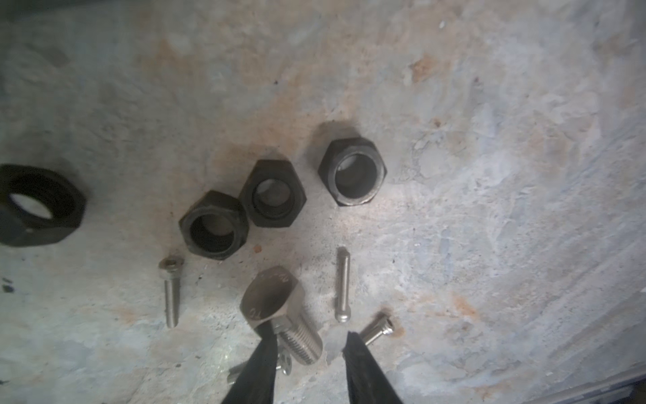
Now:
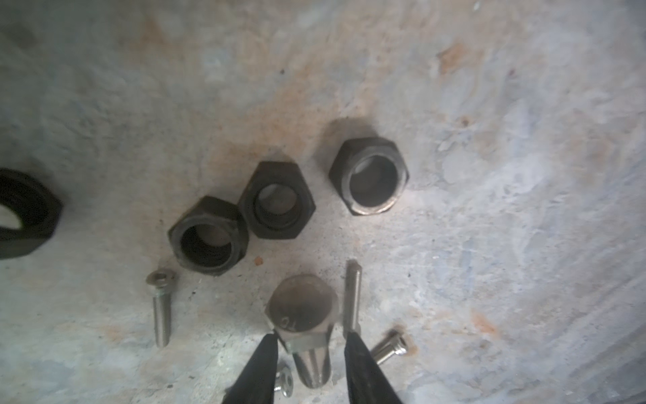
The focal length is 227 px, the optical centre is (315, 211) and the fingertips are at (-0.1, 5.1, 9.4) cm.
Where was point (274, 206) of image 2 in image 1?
[271, 198]
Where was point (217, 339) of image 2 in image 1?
[221, 321]
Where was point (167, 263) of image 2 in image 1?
[177, 251]
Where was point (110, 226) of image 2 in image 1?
[127, 218]
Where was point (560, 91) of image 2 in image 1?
[520, 95]
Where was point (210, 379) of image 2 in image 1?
[215, 358]
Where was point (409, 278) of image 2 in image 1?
[394, 264]
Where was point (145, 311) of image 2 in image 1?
[157, 294]
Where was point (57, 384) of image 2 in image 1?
[77, 363]
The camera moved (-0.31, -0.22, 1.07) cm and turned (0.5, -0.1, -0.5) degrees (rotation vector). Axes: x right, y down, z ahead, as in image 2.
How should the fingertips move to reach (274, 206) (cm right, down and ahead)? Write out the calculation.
In image 1: (271, 198)
Lens distortion: small
Without the rotation = (271, 198) rotated by (-0.5, 0.1, 0.5) degrees = (272, 200)
Parallax in y = 200 - 206 = -6 px, too small to triangulate
Depth by eye: about 7.9 cm
Right of the camera = (x - centre x) * depth / focal length = (274 - 315) * 7.9 / 227 = -1.4 cm
Down from the camera = (y - centre y) * depth / focal length = (206 - 211) * 7.9 / 227 = -0.2 cm
Offset = (right, down, depth) - fingertips = (-1.4, -0.2, 7.9) - (-0.1, 5.1, 9.4) = (-1.3, -5.3, -1.5) cm
Would closing now pinch that exact spot? no
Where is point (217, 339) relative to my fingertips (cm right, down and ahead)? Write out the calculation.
In image 1: (221, 321)
Lens distortion: small
Without the rotation = (221, 321) rotated by (-0.5, 0.1, 0.5) degrees = (220, 323)
Parallax in y = 323 - 339 = -16 px
Pixels from centre = 323 - 211 = 112 px
Depth = (focal length * move down - pixels from centre * move ahead) / parallax = (227 * (-0.22) - 112 * 1.07) / (-16) = (-49.94 - 119.84) / (-16) = -169.78 / (-16) = 10.6 cm
Right of the camera: about -4.6 cm
Down from the camera: about 5.6 cm
Offset = (right, down, depth) - fingertips = (-4.6, 5.6, 10.6) - (-0.1, 5.1, 9.4) = (-4.5, 0.5, 1.2) cm
Would closing now pinch that exact spot? maybe
